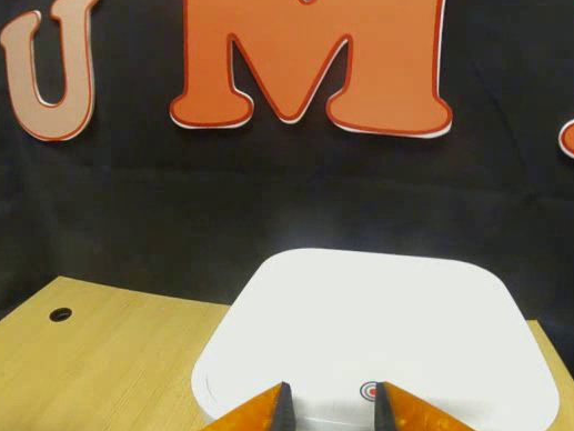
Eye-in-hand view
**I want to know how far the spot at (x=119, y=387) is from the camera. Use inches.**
19.2 inches.

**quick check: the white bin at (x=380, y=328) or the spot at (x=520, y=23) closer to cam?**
The white bin at (x=380, y=328).

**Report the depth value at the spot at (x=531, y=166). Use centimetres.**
38.5 centimetres.

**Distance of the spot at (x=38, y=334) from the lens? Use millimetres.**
601 millimetres.

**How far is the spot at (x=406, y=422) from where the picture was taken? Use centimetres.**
10.0 centimetres.

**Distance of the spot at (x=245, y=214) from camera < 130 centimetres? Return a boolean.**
True

